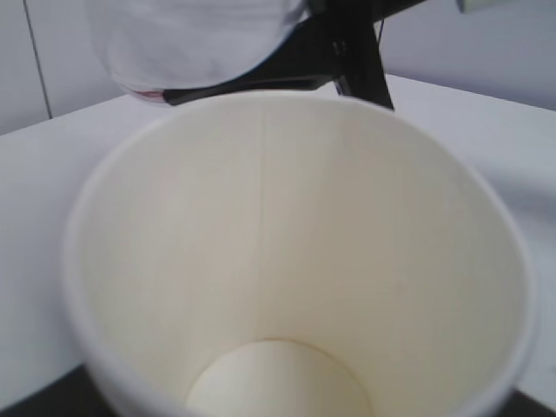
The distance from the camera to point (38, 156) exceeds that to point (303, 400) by 18.8 cm.
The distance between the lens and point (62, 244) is 26.8 cm.
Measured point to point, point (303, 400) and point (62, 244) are 18.3 cm apart.
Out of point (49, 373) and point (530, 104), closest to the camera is point (49, 373).
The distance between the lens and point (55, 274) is 24.6 cm.
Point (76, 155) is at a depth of 35.9 cm.
